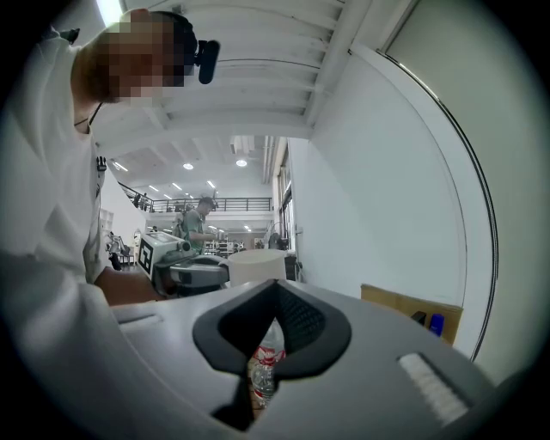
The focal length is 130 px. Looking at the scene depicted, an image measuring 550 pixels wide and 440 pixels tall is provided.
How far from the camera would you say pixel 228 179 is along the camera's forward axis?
586.5cm

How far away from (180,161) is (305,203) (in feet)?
20.51

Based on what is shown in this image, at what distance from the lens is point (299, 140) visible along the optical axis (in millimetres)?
2116

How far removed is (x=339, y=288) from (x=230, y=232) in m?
5.76

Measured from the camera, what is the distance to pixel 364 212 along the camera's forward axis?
77.6cm

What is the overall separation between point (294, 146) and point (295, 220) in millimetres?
1517

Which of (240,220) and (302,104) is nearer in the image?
(302,104)

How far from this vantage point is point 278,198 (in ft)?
17.97

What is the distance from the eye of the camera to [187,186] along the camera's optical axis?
569.9 centimetres

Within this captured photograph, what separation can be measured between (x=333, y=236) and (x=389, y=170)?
74.5 cm

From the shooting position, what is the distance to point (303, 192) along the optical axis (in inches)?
78.82

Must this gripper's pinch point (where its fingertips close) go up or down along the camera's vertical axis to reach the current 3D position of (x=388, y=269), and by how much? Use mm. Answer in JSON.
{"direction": "down", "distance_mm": 232}

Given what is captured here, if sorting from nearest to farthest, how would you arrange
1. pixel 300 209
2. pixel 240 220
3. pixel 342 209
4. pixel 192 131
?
pixel 342 209
pixel 192 131
pixel 300 209
pixel 240 220

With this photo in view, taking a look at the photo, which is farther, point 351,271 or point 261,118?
point 261,118

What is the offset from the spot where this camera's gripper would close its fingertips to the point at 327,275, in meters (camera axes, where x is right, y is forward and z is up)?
(0.541, 1.124, -0.546)

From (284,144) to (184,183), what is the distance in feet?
16.95

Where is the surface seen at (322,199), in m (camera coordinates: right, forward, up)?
(0.513, 1.383, 0.200)

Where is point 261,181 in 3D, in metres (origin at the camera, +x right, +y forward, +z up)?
(-0.717, 6.168, 1.761)

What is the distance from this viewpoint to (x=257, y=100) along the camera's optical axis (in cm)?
127.8

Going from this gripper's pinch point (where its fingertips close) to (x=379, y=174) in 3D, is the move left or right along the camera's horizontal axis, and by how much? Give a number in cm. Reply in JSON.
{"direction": "right", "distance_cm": 62.7}

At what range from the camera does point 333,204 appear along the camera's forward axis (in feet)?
3.83

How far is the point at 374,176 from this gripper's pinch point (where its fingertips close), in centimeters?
90.1

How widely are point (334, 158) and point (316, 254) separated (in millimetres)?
1098

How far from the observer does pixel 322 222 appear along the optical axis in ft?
4.57

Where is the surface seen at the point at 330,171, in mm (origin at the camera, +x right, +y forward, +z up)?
(541, 1204, 465)

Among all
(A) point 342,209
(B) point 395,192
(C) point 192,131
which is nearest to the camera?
(B) point 395,192

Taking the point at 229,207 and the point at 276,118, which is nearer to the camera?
the point at 276,118
